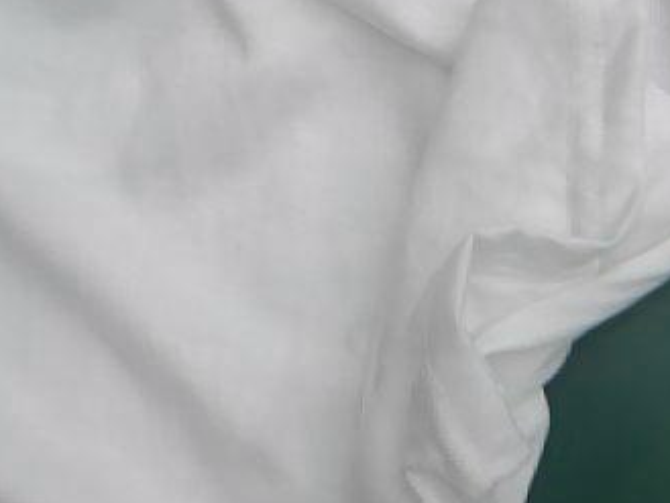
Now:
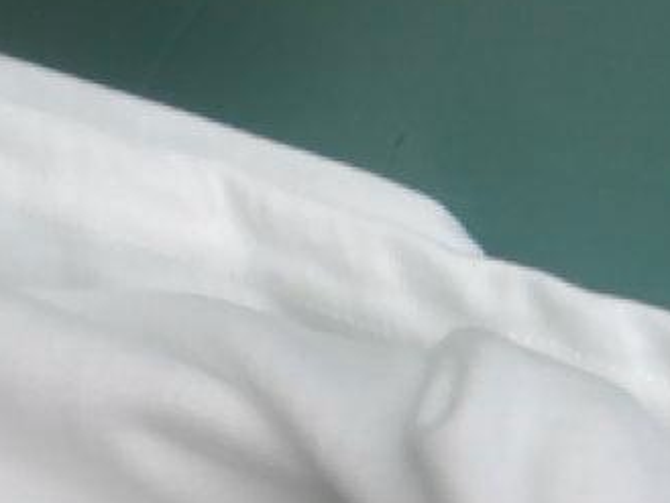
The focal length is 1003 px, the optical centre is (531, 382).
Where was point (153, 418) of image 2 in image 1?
out of view
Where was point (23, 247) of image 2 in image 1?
out of view
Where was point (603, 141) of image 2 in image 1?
out of view
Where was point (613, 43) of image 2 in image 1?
out of view
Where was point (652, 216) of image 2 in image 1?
out of view
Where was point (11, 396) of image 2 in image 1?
out of view
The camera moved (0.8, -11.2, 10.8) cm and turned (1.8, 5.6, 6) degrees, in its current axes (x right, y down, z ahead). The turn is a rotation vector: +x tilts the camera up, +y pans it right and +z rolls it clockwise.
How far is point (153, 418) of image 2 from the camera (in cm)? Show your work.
In image 1: out of view, so can't triangulate
Estimated depth ~ 14.4 cm
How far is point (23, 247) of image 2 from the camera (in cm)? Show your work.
In image 1: out of view, so can't triangulate
Estimated depth ~ 15.7 cm
